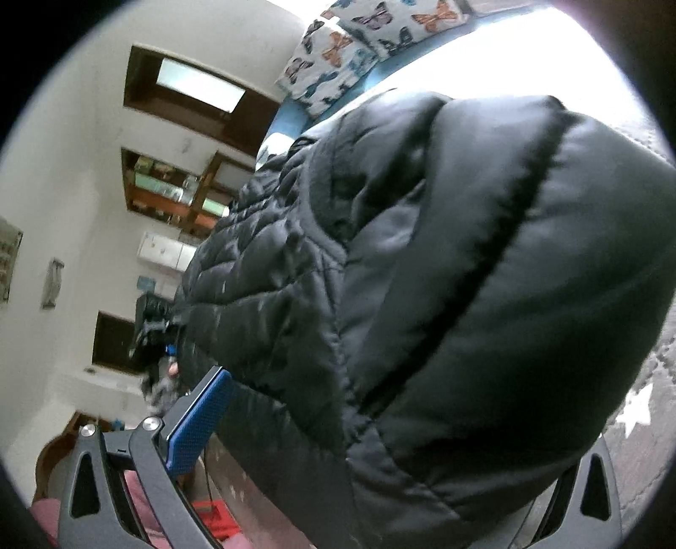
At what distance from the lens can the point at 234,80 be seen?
49.78 inches

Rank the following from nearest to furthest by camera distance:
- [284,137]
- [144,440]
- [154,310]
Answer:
1. [144,440]
2. [154,310]
3. [284,137]

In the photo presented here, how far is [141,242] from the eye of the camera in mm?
2985

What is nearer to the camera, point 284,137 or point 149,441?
point 149,441

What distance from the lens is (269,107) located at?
5.460 ft

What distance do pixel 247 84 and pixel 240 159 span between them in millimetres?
923

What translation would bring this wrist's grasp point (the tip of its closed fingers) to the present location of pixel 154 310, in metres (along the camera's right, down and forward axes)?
(-0.287, -0.004, 0.202)

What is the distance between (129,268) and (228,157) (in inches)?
92.39

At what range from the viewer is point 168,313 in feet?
1.116

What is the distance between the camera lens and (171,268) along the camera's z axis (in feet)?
11.163

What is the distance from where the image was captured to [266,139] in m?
1.195

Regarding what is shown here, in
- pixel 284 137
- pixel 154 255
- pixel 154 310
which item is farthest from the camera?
pixel 154 255

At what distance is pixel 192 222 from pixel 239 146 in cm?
87.4

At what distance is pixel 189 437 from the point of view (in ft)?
0.219

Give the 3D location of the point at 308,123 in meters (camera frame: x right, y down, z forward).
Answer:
(-0.179, -0.974, 1.298)

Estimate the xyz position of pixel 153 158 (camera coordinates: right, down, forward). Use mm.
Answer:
(-1948, -1376, 1961)

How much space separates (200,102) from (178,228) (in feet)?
7.945

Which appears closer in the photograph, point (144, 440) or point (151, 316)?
point (144, 440)

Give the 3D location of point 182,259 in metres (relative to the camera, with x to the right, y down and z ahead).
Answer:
(-2.337, -0.447, 3.382)

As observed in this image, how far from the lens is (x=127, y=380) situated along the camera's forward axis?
211.1 centimetres

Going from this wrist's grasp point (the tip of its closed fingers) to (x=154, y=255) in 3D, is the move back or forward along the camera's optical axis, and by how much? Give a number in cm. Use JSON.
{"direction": "forward", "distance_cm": 295.7}

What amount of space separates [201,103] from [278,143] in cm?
137.1

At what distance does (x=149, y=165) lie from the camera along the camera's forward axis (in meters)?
2.140

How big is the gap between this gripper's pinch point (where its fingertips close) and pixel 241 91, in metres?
2.253

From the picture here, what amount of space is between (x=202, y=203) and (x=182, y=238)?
195.1 cm
